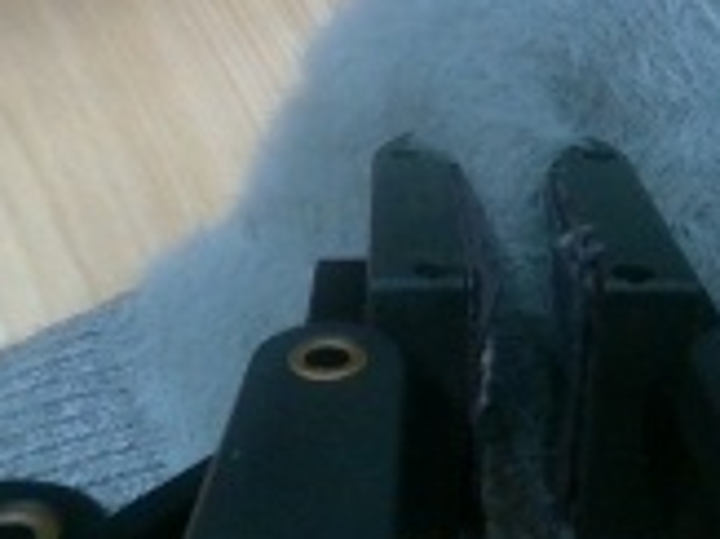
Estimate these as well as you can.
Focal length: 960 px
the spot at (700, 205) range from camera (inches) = 4.8
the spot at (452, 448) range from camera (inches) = 3.2
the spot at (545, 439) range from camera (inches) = 3.7
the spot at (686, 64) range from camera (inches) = 5.3
